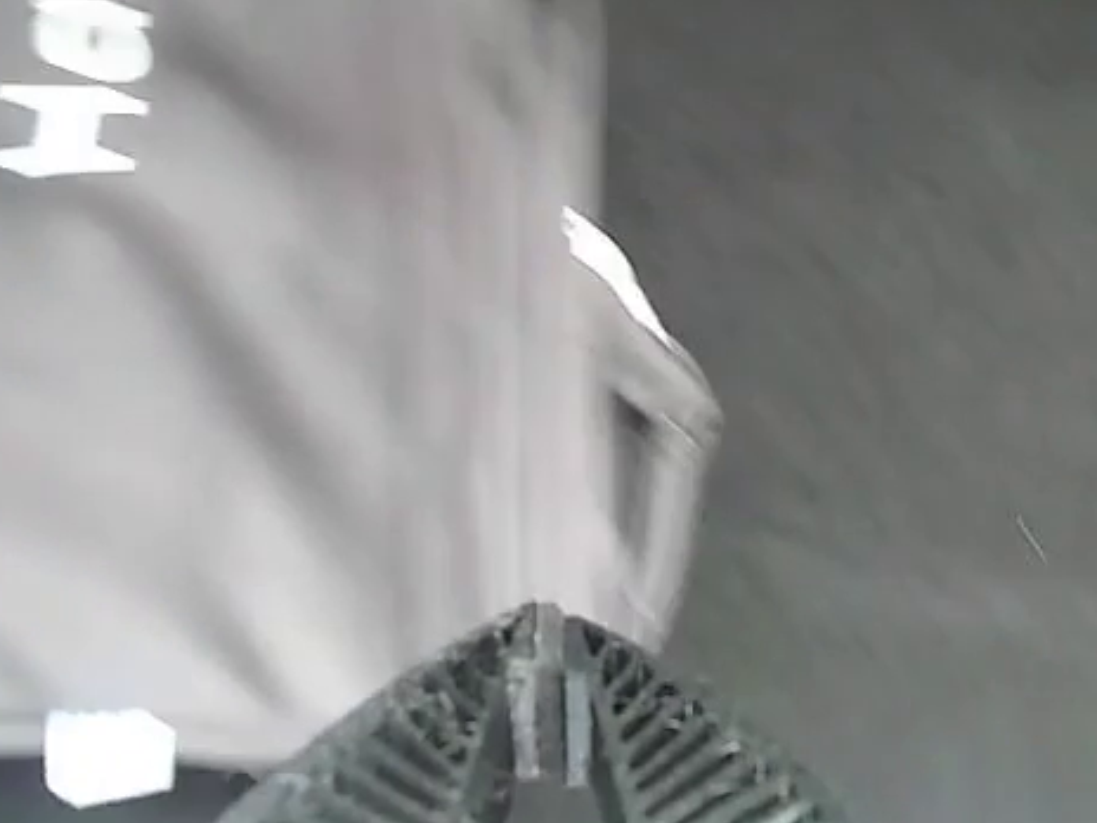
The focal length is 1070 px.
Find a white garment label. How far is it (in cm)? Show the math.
Pixel: (105, 755)
Opposite edges: (46, 761), (176, 756)
Span in pixels = sqrt((176 - 46)^2 + (761 - 756)^2) = 130 px
Actual span: about 2.6 cm
Distance = focal length * actual span / span in pixels = 1070 * 2.6 / 130 = 21.4 cm
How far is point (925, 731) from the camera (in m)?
0.245
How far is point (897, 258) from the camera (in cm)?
24.2
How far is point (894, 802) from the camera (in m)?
0.245
